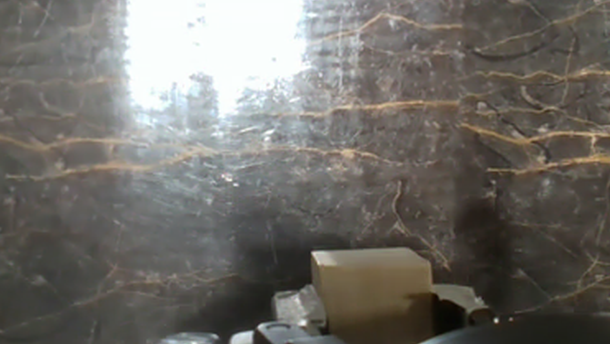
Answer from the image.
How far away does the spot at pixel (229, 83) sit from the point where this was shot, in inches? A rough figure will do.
16 inches.

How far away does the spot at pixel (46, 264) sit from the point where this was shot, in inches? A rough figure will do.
15 inches.

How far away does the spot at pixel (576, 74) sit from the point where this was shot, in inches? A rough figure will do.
16 inches.

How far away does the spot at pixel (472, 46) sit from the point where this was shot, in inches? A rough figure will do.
16 inches.

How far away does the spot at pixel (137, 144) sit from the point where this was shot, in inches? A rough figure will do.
15 inches.

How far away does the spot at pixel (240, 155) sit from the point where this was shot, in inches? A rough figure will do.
16 inches.

